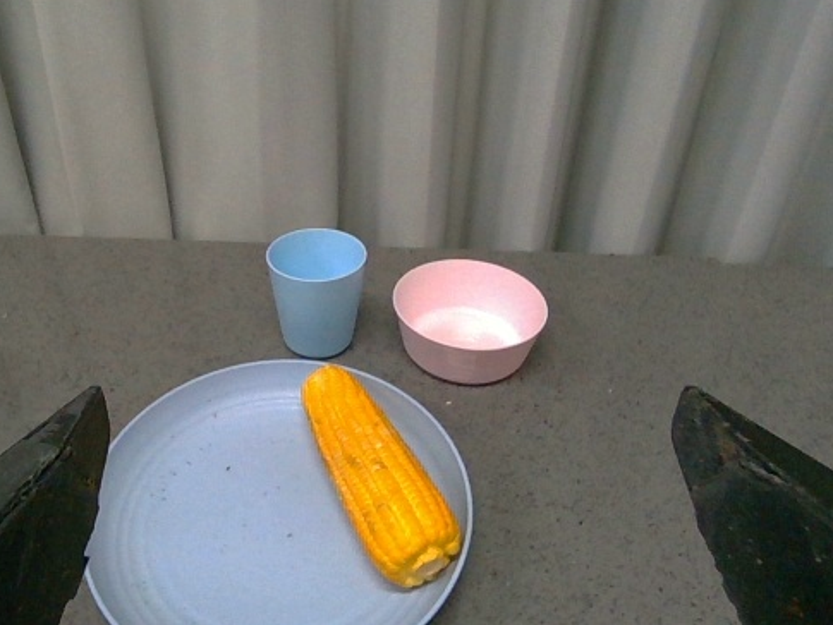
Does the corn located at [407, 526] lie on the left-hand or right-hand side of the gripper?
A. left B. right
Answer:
B
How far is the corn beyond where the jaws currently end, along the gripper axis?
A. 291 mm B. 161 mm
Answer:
B
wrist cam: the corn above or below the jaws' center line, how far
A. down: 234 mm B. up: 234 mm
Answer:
A
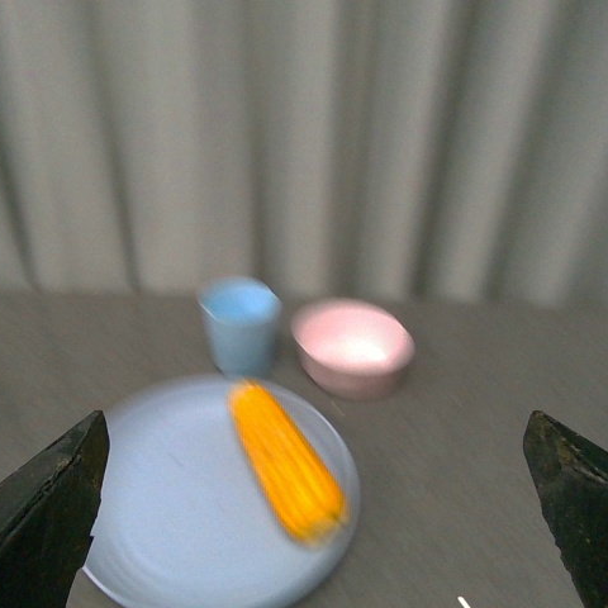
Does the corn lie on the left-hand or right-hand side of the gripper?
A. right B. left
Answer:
A
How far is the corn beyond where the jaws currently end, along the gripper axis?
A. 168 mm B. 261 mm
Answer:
A
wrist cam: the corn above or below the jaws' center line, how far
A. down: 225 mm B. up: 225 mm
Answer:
A
